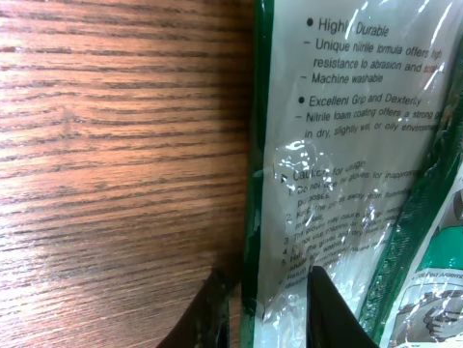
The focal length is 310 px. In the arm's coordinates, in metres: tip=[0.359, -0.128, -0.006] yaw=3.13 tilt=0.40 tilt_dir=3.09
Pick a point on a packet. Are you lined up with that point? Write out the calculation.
Packet: at (355, 57)
Where the gripper would land: (272, 285)
Gap right in the image: about 0.021 m
Gap up in the image: about 0.064 m
Image right, in the arm's axes = (cos(yaw), sin(yaw)) = (cos(3.13), sin(3.13)) = (-1.000, 0.012)
Image up, in the arm's axes = (-sin(yaw), cos(yaw)) = (-0.012, -1.000)
Move = gap right * image right + gap up * image up = 0.021 * (-1.000, 0.012) + 0.064 * (-0.012, -1.000) = (-0.022, -0.064) m
New position = tip + move = (0.359, -0.128) + (-0.022, -0.064) = (0.337, -0.192) m
Length of the move = sqrt((-0.022)^2 + (-0.064)^2) = 0.068 m
Lined up (within 0.02 m)? 0.068 >= 0.02, so no
